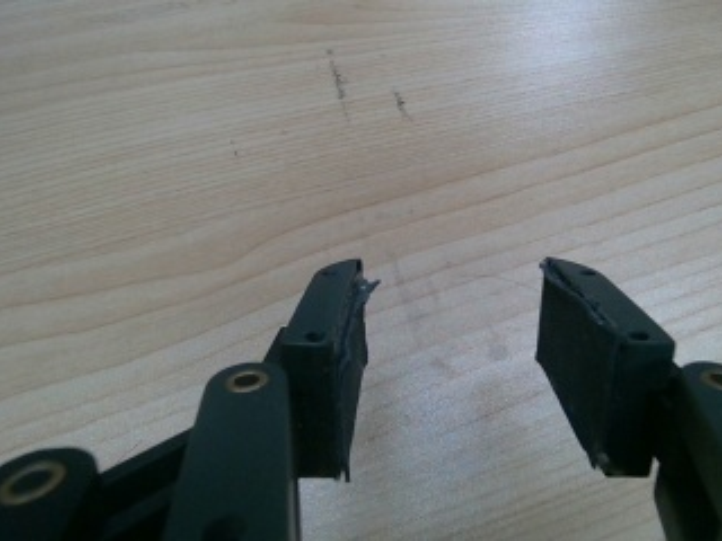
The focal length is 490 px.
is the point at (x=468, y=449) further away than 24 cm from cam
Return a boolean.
false
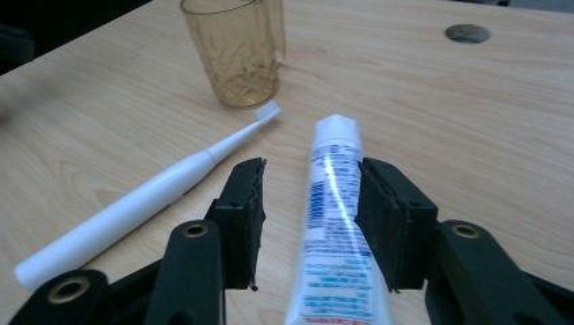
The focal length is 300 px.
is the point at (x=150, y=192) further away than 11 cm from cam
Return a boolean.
true
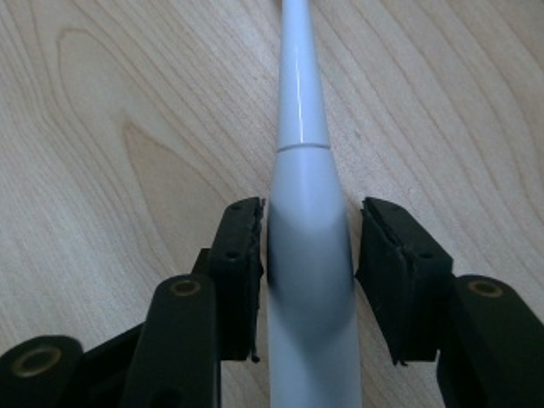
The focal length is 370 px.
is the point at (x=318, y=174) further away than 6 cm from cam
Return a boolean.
true
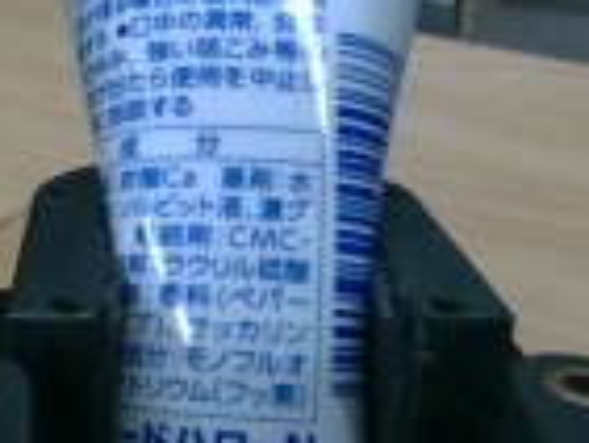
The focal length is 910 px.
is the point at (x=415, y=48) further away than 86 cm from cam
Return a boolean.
false
